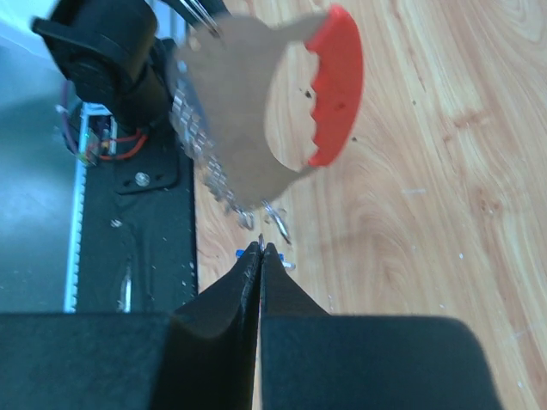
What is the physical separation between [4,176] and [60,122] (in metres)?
0.09

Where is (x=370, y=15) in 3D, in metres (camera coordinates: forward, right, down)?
(0.427, 0.113, -0.221)

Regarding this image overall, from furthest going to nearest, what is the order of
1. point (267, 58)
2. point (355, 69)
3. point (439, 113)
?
point (439, 113) > point (355, 69) > point (267, 58)

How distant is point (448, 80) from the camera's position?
0.38 metres

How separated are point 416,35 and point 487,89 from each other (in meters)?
0.10

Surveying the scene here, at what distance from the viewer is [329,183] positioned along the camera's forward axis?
14.23 inches

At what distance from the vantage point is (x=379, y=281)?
32.2cm

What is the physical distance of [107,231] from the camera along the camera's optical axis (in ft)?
1.23

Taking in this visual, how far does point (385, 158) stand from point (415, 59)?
0.411 feet

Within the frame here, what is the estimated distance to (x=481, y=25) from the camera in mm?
400

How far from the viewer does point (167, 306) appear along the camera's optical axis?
1.122ft

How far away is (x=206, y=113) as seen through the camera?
0.15 metres

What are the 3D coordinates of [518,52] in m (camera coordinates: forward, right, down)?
(0.381, 0.257, -0.161)

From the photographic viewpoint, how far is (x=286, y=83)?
1.347 ft

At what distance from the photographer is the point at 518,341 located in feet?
0.95

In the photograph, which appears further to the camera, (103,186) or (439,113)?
(103,186)

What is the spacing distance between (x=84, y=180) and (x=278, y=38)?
1.103 feet

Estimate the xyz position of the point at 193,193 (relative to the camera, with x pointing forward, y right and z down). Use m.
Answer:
(0.382, -0.082, -0.012)

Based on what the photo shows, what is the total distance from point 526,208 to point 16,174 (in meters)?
0.53

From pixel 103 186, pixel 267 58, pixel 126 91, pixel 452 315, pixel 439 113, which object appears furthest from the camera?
pixel 103 186

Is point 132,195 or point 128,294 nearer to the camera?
point 128,294

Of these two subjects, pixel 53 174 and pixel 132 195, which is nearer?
pixel 132 195

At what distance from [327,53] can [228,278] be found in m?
0.10
